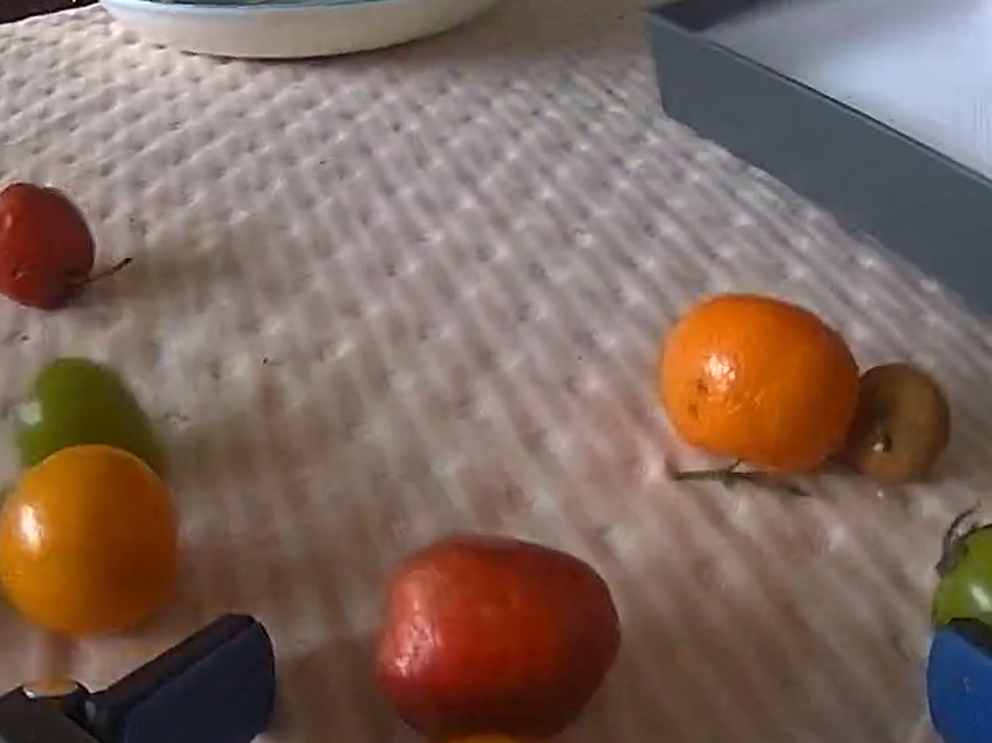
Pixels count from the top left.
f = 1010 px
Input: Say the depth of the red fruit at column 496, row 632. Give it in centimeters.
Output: 13.7
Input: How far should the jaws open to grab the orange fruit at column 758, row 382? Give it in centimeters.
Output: 4.0
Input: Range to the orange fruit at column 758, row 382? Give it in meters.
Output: 0.188
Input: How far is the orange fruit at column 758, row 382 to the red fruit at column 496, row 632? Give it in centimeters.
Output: 7.6
